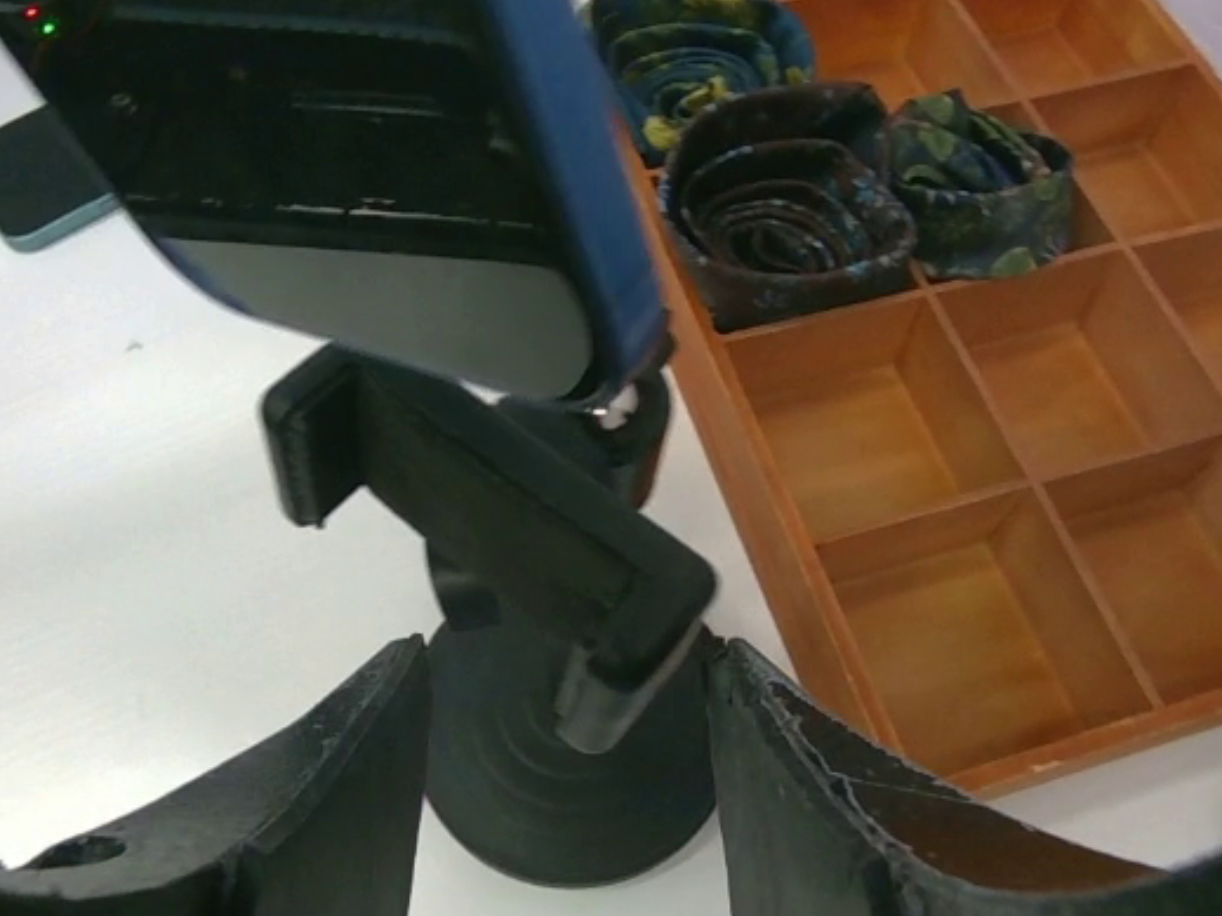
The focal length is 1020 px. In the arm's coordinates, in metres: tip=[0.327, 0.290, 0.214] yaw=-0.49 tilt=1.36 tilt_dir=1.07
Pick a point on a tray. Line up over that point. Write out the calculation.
Tray: at (1058, 580)
Where the gripper would land: (568, 657)
Offset right in the picture ~ 0.169 m
Offset up in the picture ~ 0.090 m
Picture right, in the arm's axes = (cos(yaw), sin(yaw)) = (cos(-0.49), sin(-0.49)) = (0.882, -0.471)
Picture up, in the arm's axes = (-sin(yaw), cos(yaw)) = (0.471, 0.882)
Move = offset right * picture right + offset up * picture up = 0.169 * (0.882, -0.471) + 0.090 * (0.471, 0.882) = (0.191, 0.000) m
Goal = tip + move = (0.327, 0.290) + (0.191, 0.000) = (0.518, 0.290) m
Distance to move = sqrt(0.191**2 + 0.000**2) = 0.191 m
Lined up already (within 0.02 m)? 0.191 >= 0.02, so no
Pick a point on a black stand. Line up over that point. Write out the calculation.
Black stand: at (573, 785)
Where the gripper would land: (568, 657)
Offset right in the picture ~ 0.006 m
Offset up in the picture ~ 0.026 m, ignoring height (the point only appears below the landing spot because of the viewpoint)
Picture right, in the arm's axes = (cos(yaw), sin(yaw)) = (cos(-0.49), sin(-0.49)) = (0.882, -0.471)
Picture up, in the arm's axes = (-sin(yaw), cos(yaw)) = (0.471, 0.882)
Move = offset right * picture right + offset up * picture up = 0.006 * (0.882, -0.471) + 0.026 * (0.471, 0.882) = (0.018, 0.020) m
Goal = tip + move = (0.327, 0.290) + (0.018, 0.020) = (0.345, 0.310) m
Distance to move = sqrt(0.018**2 + 0.020**2) = 0.027 m
Lined up already (within 0.02 m)? 0.027 >= 0.02, so no
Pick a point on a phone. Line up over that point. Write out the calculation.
Phone: at (24, 168)
Where the gripper would land: (568, 657)
Offset right in the picture ~ -0.238 m
Offset up in the picture ~ 0.302 m
Picture right, in the arm's axes = (cos(yaw), sin(yaw)) = (cos(-0.49), sin(-0.49)) = (0.882, -0.471)
Picture up, in the arm's axes = (-sin(yaw), cos(yaw)) = (0.471, 0.882)
Move = offset right * picture right + offset up * picture up = -0.238 * (0.882, -0.471) + 0.302 * (0.471, 0.882) = (-0.068, 0.378) m
Goal = tip + move = (0.327, 0.290) + (-0.068, 0.378) = (0.259, 0.668) m
Distance to move = sqrt((-0.068)**2 + 0.378**2) = 0.384 m
Lined up already (within 0.02 m)? 0.384 >= 0.02, so no
